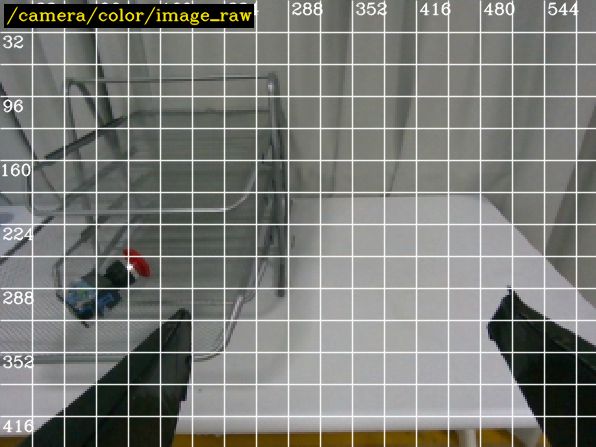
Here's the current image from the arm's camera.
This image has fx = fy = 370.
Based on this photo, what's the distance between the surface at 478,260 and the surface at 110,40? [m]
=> 0.65
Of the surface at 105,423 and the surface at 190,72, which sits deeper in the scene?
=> surface at 190,72
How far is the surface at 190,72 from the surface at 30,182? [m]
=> 0.31
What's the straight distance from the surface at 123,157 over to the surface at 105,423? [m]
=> 0.62
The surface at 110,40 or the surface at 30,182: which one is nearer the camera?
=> surface at 30,182
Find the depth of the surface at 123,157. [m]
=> 0.61
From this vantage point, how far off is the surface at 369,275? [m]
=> 0.53
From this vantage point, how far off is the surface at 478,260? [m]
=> 0.56
